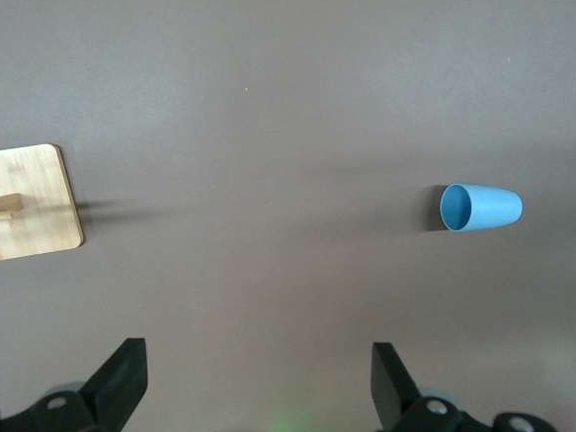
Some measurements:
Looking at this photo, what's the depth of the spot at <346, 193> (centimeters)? 63.2
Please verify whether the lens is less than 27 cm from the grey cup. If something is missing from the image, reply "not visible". not visible
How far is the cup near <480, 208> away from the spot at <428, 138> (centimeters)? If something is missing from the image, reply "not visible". 13.9
